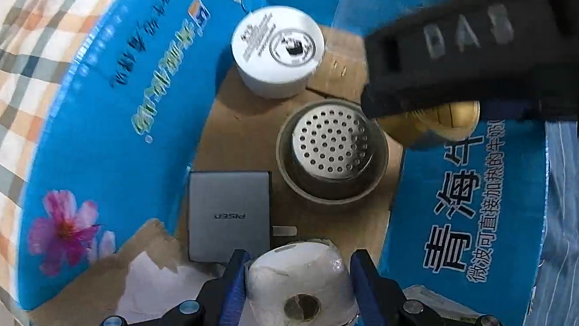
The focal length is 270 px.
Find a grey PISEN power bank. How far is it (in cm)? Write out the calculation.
Pixel: (229, 215)
Opposite edges: (187, 217), (270, 217)
Apparent size = 270 - 187 = 83 px
Physical size ~ 5.3 cm
Distance from the camera = focal length * physical size / apparent size = 270 * 5.3 / 83 = 17.2 cm
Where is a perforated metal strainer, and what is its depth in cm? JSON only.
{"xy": [330, 154], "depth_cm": 15.3}
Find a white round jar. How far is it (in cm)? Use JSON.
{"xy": [278, 51], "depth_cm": 17.7}
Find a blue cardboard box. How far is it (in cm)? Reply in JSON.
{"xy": [152, 97], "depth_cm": 14.7}
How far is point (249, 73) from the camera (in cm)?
17.5
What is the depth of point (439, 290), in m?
0.149
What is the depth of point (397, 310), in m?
0.073
